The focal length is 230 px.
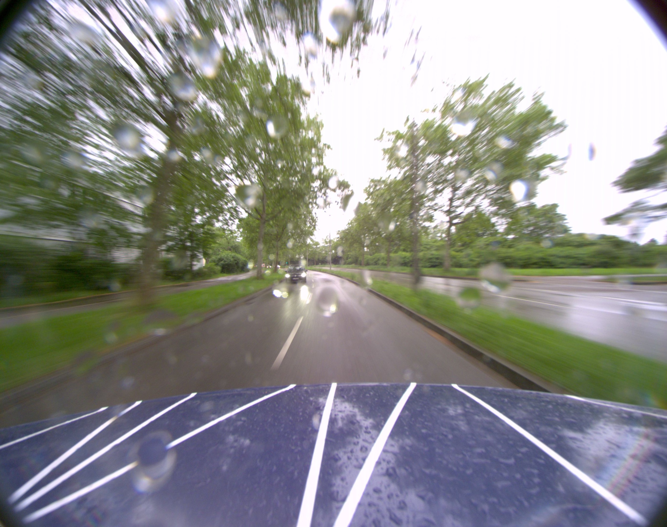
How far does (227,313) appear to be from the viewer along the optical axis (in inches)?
346

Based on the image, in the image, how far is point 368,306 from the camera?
882 centimetres

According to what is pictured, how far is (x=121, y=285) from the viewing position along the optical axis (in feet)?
49.4

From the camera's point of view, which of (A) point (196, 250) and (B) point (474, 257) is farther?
(B) point (474, 257)

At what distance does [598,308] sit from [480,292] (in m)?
4.23

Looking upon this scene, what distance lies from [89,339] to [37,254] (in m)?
9.62

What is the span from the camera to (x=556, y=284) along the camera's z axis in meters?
14.0

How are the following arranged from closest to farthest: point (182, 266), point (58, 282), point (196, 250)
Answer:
point (58, 282)
point (182, 266)
point (196, 250)

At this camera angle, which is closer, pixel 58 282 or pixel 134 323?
pixel 134 323

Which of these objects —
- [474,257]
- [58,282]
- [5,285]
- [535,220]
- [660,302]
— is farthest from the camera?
[535,220]

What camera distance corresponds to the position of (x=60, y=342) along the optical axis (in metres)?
4.87

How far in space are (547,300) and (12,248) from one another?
69.1 feet

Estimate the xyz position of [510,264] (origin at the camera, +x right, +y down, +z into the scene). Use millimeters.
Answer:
(24418, -287, 32592)

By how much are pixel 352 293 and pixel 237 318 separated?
6.20 m

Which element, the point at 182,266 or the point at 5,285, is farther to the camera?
the point at 182,266

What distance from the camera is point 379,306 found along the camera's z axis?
8.78 m

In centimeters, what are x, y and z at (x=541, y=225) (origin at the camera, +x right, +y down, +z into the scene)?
(3574, -710, 4053)

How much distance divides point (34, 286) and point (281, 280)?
1498cm

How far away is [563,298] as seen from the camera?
922 cm

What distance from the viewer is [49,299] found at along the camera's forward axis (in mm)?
10213

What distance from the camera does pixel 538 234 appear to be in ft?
134

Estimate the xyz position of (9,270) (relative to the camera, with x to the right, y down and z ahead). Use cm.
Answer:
(-1312, 18, 945)

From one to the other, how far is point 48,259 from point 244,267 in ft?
118
